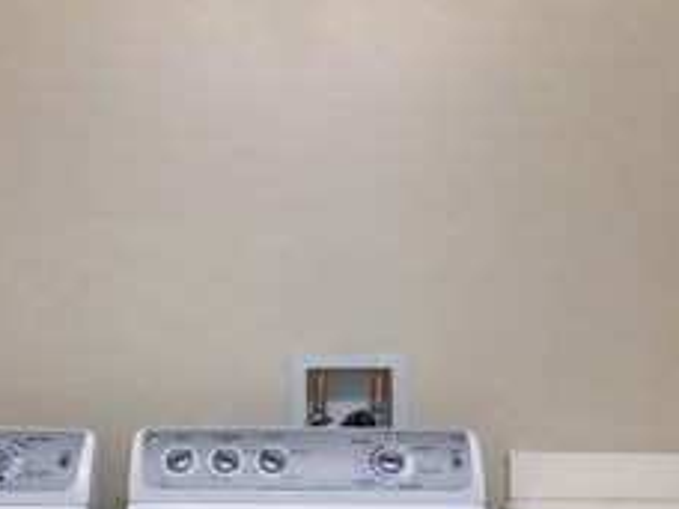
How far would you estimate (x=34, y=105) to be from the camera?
2.07 m

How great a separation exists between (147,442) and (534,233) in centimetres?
94

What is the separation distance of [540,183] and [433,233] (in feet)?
0.84

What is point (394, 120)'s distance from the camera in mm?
2126

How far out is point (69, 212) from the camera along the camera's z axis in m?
2.05

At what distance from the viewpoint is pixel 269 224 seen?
208 cm

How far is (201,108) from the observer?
6.88 feet

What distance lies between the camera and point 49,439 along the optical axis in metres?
1.77

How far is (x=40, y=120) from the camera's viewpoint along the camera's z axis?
6.79 ft

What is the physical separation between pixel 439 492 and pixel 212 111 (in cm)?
95

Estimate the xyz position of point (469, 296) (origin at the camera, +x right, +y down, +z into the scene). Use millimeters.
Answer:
(275, 97, 2096)

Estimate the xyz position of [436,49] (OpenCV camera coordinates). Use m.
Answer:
(0.20, -0.43, 2.15)

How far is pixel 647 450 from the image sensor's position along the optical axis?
208 cm

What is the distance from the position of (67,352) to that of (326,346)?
56 cm

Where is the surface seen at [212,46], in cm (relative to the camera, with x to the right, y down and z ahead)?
(-28, -45, 212)

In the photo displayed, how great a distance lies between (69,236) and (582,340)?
113 cm

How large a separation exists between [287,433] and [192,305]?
0.39 m

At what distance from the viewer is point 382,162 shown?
211 cm
